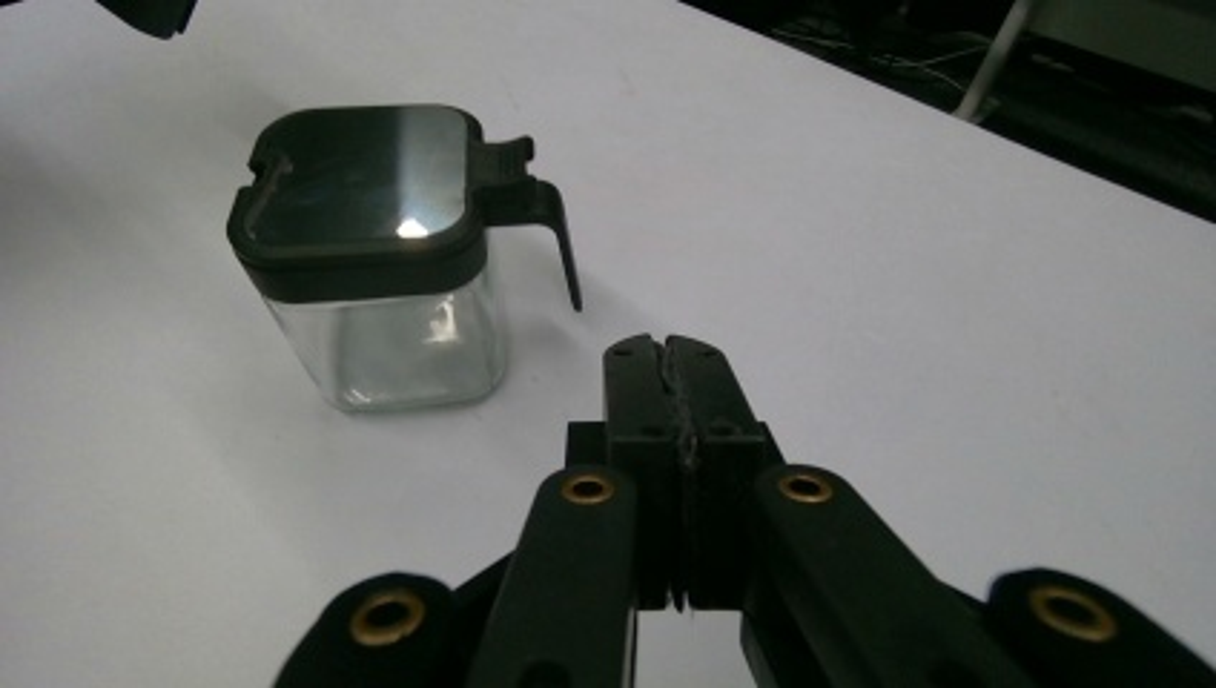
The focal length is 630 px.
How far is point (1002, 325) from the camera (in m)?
0.288
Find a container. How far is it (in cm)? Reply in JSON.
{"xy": [368, 207], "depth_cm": 18.5}
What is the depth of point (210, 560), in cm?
20.5
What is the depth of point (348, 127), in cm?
20.9
